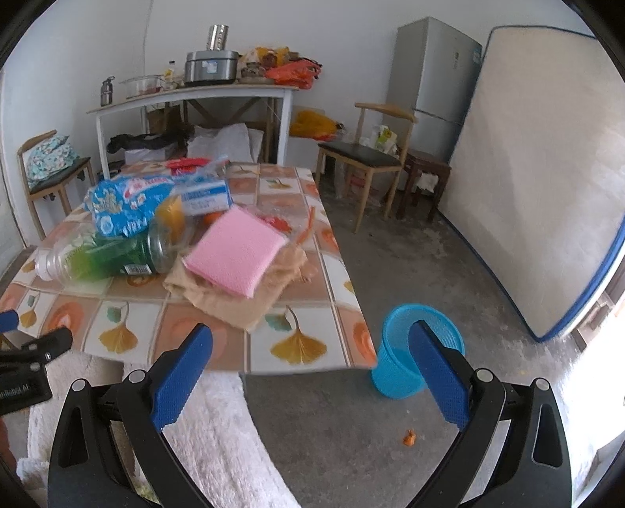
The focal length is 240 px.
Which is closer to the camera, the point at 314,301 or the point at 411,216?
the point at 314,301

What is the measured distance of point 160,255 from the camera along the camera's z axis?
23.9 cm

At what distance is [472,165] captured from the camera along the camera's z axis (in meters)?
1.423

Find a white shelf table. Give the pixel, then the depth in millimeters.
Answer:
[193, 97], 885 millimeters

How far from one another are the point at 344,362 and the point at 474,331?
3.205 feet

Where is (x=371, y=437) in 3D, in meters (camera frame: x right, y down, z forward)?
(0.167, 0.512, 0.520)

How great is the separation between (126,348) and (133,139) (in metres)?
1.507

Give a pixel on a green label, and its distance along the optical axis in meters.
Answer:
(111, 254), 0.212 meters

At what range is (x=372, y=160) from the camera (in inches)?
47.12

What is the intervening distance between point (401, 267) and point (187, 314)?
1.100m

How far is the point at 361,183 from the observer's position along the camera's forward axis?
1670 millimetres

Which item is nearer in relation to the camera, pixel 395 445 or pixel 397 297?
pixel 395 445

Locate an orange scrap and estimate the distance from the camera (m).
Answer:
[409, 437], 0.513 m

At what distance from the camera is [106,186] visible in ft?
0.728

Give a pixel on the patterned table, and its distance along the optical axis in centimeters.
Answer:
[304, 345], 22.6 centimeters

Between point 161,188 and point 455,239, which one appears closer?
point 161,188

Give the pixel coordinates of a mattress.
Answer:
[536,195]

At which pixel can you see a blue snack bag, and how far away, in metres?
[122,205], 0.223 metres

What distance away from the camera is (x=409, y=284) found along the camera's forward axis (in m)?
1.069

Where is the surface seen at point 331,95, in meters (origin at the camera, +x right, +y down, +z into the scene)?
(0.187, -1.552, 2.014)

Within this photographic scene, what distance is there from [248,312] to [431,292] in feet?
3.379

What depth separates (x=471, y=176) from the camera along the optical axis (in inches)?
56.84

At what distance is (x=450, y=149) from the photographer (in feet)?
5.600
